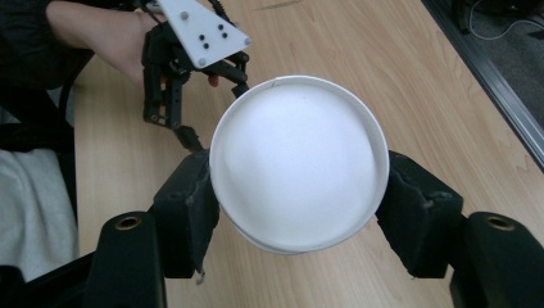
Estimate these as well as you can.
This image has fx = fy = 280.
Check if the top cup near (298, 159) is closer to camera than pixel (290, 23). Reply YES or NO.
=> YES
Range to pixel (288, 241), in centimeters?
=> around 8.0cm
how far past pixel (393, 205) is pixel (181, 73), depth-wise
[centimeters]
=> around 18.5cm
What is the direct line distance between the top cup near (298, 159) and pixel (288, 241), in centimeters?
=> around 2.4cm
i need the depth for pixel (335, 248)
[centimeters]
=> around 33.6cm
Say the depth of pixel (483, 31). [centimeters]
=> around 140.7cm
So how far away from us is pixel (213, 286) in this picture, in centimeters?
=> around 32.2cm
